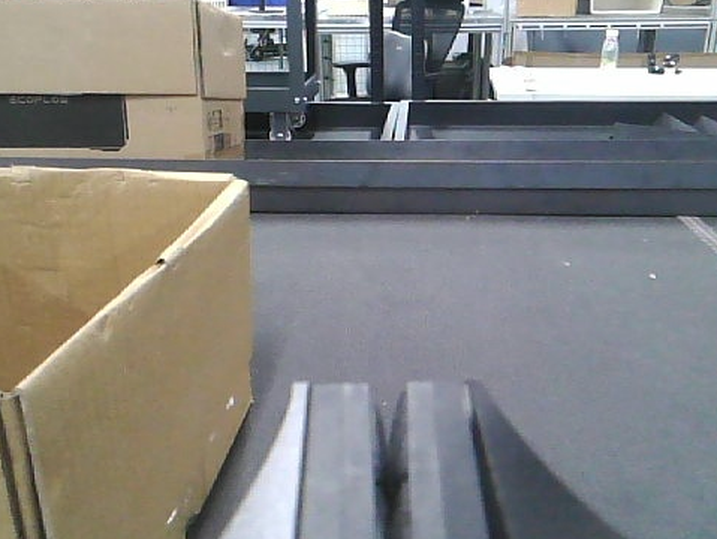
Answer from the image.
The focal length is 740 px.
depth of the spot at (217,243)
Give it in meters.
That's 0.480 m.
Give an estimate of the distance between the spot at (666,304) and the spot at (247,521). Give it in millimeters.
About 766 mm, straight-line.
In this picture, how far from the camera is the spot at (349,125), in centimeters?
Roughly 190.7 cm.
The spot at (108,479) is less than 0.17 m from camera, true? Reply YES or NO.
NO
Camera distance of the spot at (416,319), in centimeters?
Roughly 75.9 cm.
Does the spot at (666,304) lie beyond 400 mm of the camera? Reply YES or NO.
YES
